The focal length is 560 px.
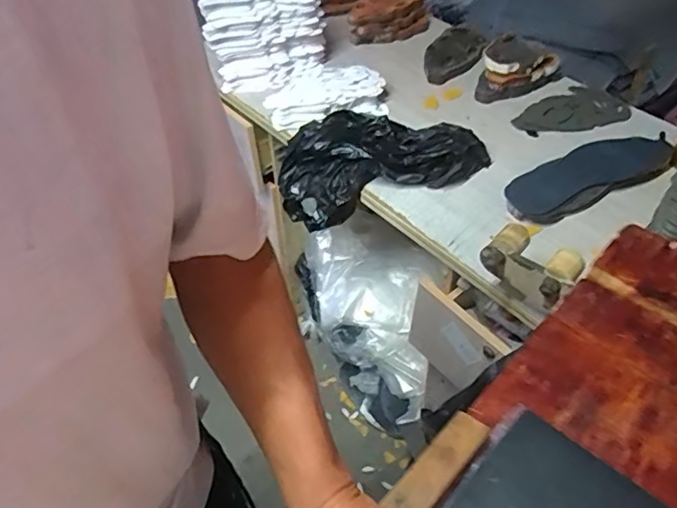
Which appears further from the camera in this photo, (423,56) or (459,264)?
(423,56)

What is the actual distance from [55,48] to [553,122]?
105.5 centimetres

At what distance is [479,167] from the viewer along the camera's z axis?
1.008m

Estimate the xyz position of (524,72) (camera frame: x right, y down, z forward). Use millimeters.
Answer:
(377, -366, 1147)

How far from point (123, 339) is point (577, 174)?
87.7cm

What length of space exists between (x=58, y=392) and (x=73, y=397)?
0.040 feet

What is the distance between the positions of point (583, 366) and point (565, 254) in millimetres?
184

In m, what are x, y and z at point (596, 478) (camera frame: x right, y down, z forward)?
(0.228, 0.198, 0.493)

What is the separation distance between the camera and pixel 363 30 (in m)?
1.331

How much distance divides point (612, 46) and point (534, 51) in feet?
1.907

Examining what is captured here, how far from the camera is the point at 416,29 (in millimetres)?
1411

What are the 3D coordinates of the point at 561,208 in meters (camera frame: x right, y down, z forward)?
(0.371, -0.076, 0.938)

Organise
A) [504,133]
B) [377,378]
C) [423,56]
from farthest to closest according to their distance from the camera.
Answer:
[377,378] > [423,56] > [504,133]

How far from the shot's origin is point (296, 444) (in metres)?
0.396

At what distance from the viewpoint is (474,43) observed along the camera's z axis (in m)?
1.287

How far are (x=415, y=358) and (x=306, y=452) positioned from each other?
90.7cm

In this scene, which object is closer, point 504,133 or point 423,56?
point 504,133

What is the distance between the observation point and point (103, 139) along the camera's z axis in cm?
26.9

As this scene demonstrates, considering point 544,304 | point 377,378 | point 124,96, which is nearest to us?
point 124,96

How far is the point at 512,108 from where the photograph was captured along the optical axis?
115.6 cm

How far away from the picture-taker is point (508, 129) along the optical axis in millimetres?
1105

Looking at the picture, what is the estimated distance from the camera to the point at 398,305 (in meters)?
1.313

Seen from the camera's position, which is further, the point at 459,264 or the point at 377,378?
the point at 377,378
